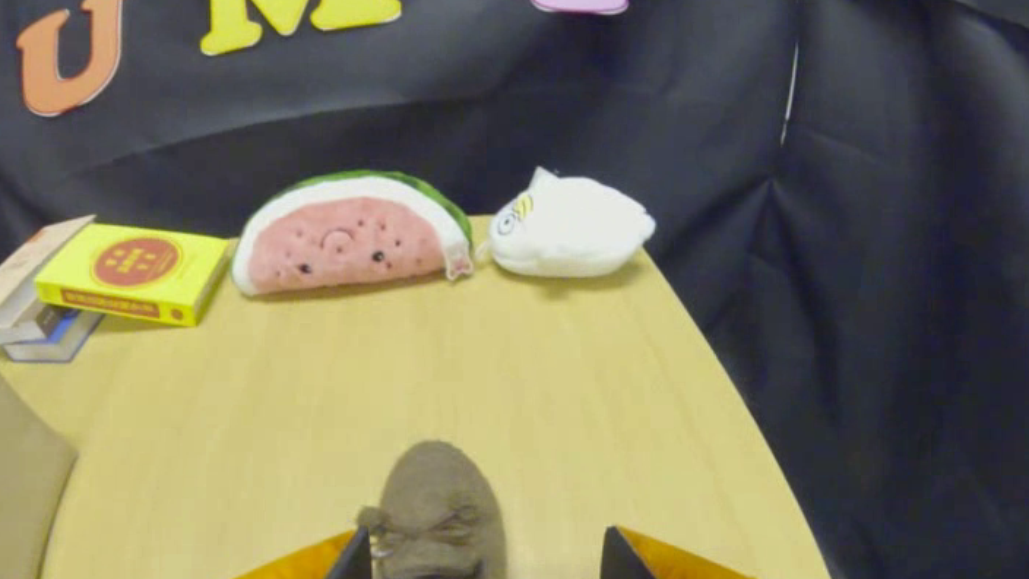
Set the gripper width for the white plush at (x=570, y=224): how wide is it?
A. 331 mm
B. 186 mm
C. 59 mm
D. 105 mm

B

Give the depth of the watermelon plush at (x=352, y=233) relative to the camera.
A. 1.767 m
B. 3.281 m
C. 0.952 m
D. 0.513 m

D

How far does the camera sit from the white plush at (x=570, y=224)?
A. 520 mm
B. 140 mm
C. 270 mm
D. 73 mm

A

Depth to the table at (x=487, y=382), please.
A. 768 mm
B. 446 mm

B

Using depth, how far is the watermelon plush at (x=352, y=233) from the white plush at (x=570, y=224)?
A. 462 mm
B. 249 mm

B

